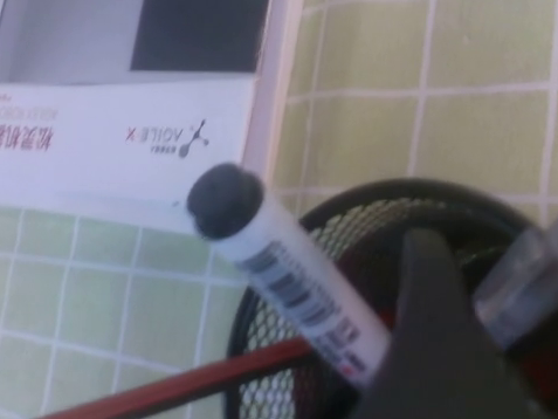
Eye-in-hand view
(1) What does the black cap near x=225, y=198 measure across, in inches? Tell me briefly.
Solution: The physical width of the black cap near x=225, y=198 comes out to 0.6 inches.
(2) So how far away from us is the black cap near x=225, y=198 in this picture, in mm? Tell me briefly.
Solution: The black cap near x=225, y=198 has a depth from the camera of 134 millimeters.
